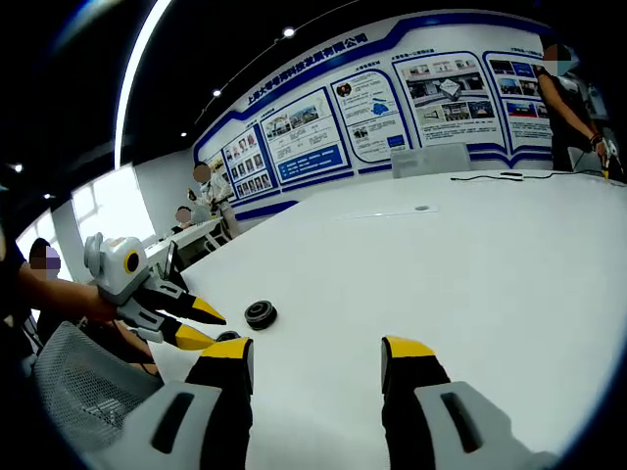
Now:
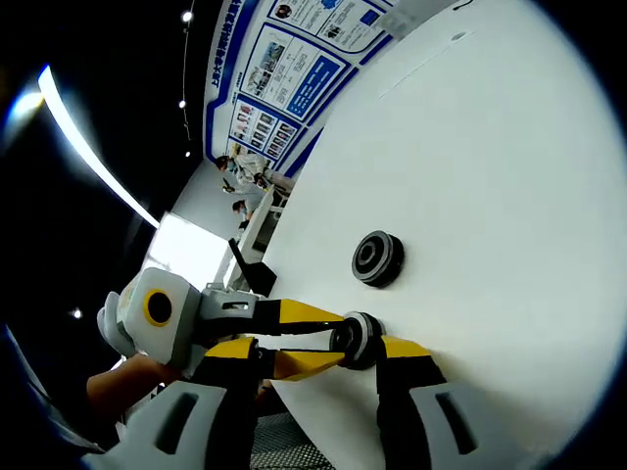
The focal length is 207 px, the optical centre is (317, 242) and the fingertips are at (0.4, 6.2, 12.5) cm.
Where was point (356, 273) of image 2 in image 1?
[246, 314]
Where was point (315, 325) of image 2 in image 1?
[213, 318]
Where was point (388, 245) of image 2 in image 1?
[268, 310]
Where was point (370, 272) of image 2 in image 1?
[252, 317]
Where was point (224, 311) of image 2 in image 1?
[160, 289]
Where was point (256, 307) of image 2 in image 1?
[180, 295]
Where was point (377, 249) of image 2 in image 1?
[262, 309]
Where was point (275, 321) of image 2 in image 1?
[189, 305]
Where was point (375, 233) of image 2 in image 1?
[267, 302]
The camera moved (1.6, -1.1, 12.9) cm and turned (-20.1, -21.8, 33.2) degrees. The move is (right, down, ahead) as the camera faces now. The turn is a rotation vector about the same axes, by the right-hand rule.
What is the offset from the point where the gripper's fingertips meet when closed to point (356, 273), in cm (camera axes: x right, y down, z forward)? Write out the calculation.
Same point in image 1: (246, 314)
Lens distortion: too large to triangulate
Depth by eye: about 16.0 cm
Right of the camera = (x - centre x) * depth / focal length = (356 - 317) * 16.0 / 207 = 3.0 cm
Down from the camera = (y - centre y) * depth / focal length = (273 - 242) * 16.0 / 207 = 2.4 cm
Offset = (right, down, depth) - fingertips = (3.0, 2.4, 16.0) - (0.4, 6.2, 12.5) = (2.6, -3.8, 3.5) cm
Between the fingers? no
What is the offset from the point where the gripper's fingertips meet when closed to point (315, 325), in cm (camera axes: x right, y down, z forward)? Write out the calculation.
Same point in image 1: (213, 318)
Lens distortion: too large to triangulate
Depth by eye: about 13.9 cm
Right of the camera: about -0.1 cm
Down from the camera: about 5.9 cm
Offset = (right, down, depth) - fingertips = (-0.1, 5.9, 13.9) - (0.4, 6.2, 12.5) = (-0.5, -0.3, 1.4) cm
Between the fingers? maybe
